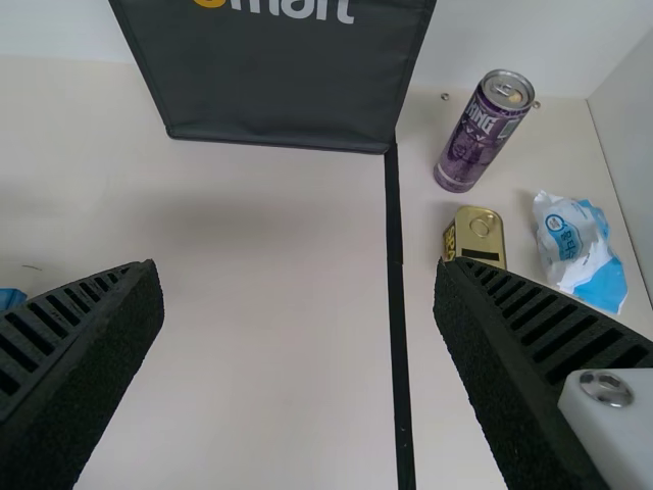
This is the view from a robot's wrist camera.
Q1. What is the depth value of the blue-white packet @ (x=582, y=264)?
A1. 42.1 centimeters

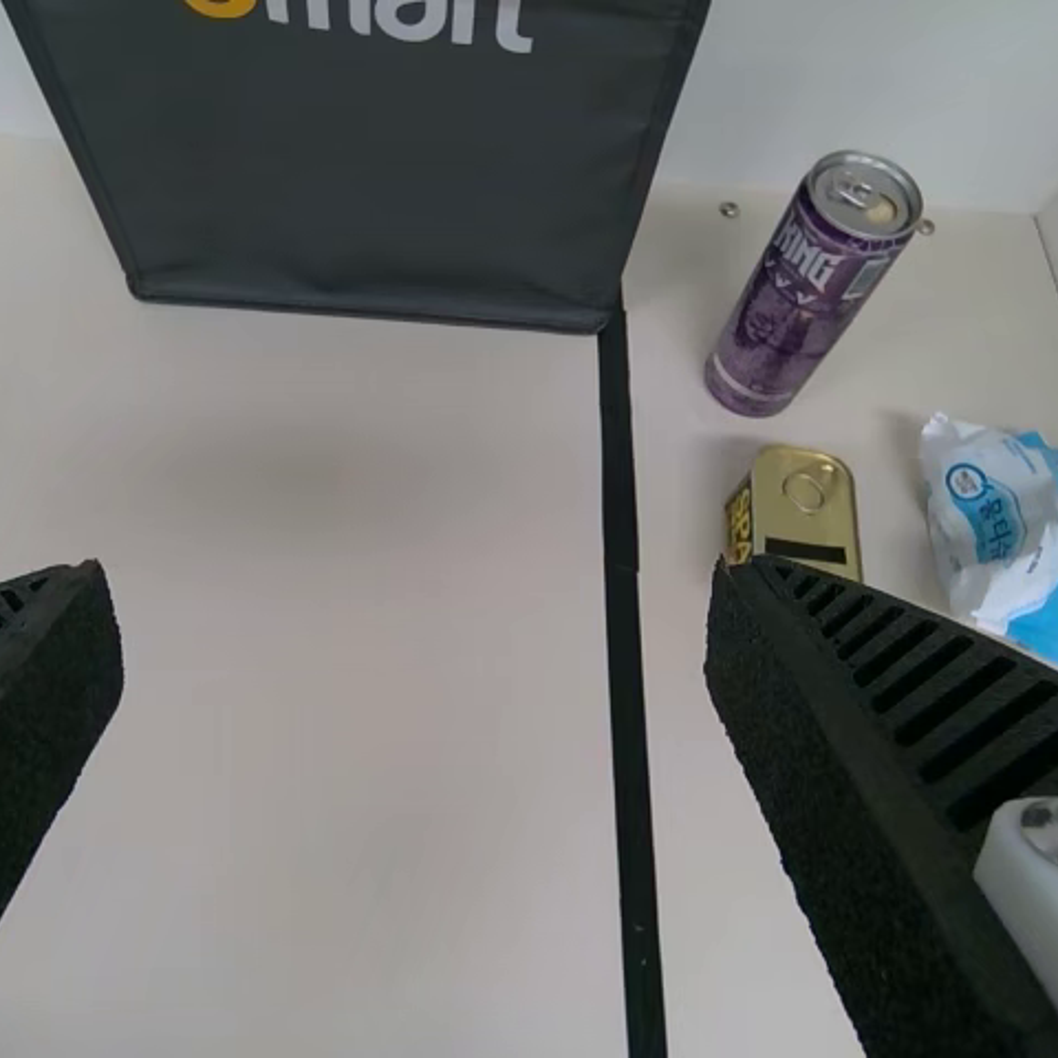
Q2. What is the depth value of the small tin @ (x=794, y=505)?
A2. 44.8 centimeters

